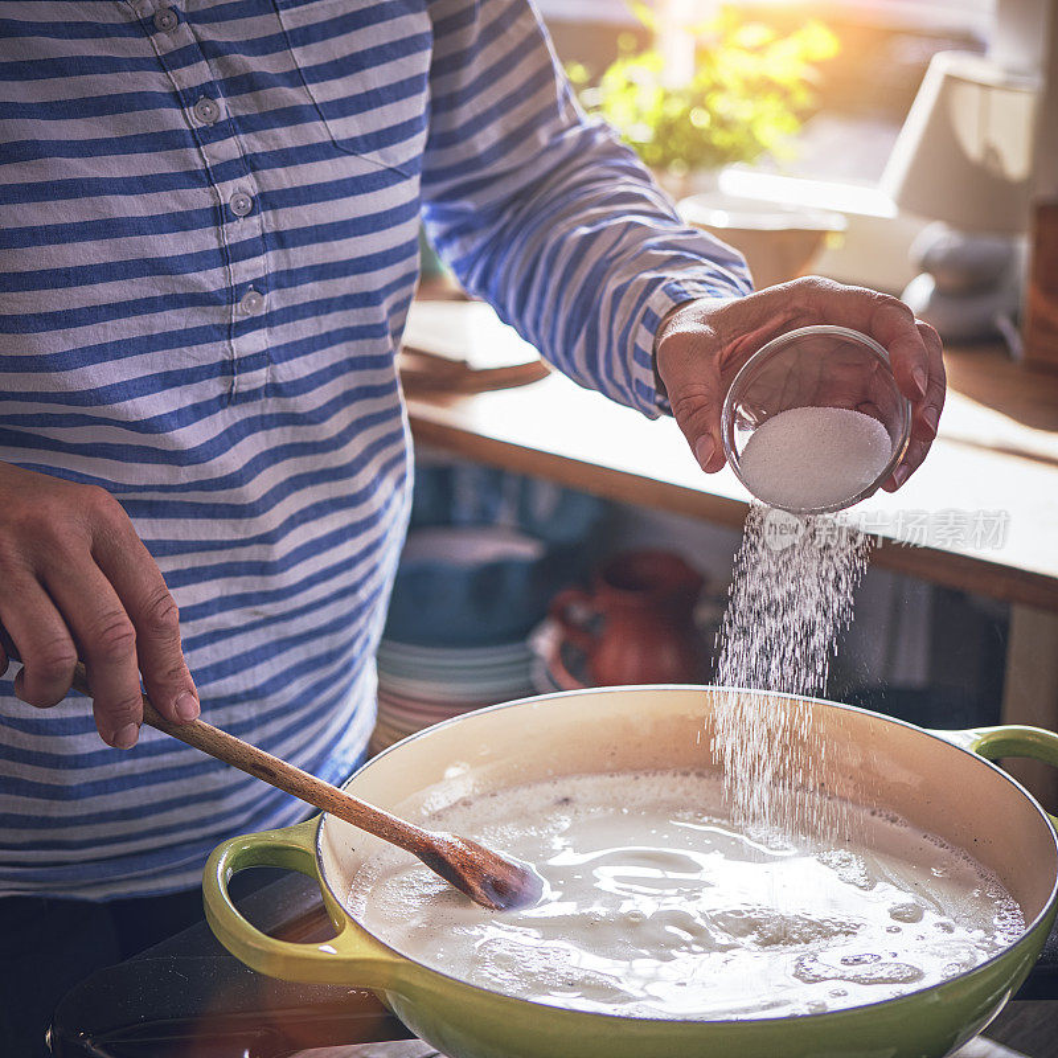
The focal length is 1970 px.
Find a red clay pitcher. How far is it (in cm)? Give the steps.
Location: (636, 622)
Opposite edges: (552, 616), (693, 622)
Size in the image = √((693 - 552)² + (622 - 616)²) = 141 px
Real size ≈ 11.6 cm
Depth = focal length · real size / size in the image = 1970 · 11.6 / 141 = 162.1 cm
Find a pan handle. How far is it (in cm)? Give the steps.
Location: (290, 955)
Opposite edges: (213, 852), (385, 987)
Size in the image = √((385 - 213)² + (987 - 852)²) = 219 px
Real size ≈ 7.7 cm
Depth = focal length · real size / size in the image = 1970 · 7.7 / 219 = 69.3 cm
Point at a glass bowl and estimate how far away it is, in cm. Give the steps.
Location: (831, 434)
Opposite edges: (769, 504), (865, 335)
Size in the image = √((865 - 769)² + (504 - 335)²) = 194 px
Real size ≈ 8.6 cm
Depth = focal length · real size / size in the image = 1970 · 8.6 / 194 = 87.3 cm
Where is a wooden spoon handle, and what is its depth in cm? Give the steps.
Location: (282, 775)
Opposite edges: (76, 675), (427, 844)
Size in the image = √((427 - 76)² + (844 - 675)²) = 390 px
Real size ≈ 15.0 cm
Depth = focal length · real size / size in the image = 1970 · 15.0 / 390 = 75.8 cm
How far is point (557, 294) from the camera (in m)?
1.078
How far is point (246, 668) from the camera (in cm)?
95.7
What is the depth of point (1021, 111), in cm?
161.6
